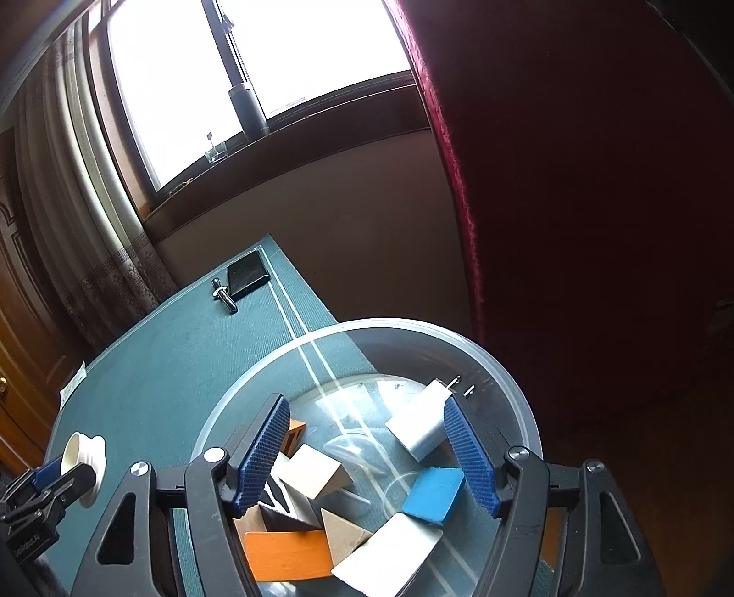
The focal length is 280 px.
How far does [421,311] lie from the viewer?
2.728 ft

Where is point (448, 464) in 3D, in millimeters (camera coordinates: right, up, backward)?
(48, -84, -150)

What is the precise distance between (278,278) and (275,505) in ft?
1.15

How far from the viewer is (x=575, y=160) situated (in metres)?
0.26

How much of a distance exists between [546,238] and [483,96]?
0.23 metres

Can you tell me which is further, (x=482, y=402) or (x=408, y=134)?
(x=408, y=134)

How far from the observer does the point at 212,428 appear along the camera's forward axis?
0.18 meters

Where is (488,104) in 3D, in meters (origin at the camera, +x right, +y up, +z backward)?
(0.155, 0.286, -0.262)

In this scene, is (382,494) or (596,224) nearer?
(382,494)

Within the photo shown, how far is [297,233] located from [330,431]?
0.65 meters

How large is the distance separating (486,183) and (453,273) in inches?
16.10

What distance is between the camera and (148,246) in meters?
0.77

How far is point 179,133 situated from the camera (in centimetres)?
62.7

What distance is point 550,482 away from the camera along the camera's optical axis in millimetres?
62

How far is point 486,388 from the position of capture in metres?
0.16

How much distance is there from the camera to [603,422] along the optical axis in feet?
1.81

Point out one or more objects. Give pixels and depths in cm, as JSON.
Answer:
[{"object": "bowl", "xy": [509, 385], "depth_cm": 14.3}, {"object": "blue block", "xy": [434, 494], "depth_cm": 12.3}, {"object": "charger", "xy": [415, 425], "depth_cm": 15.5}]

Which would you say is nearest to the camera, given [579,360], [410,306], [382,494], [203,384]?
[382,494]
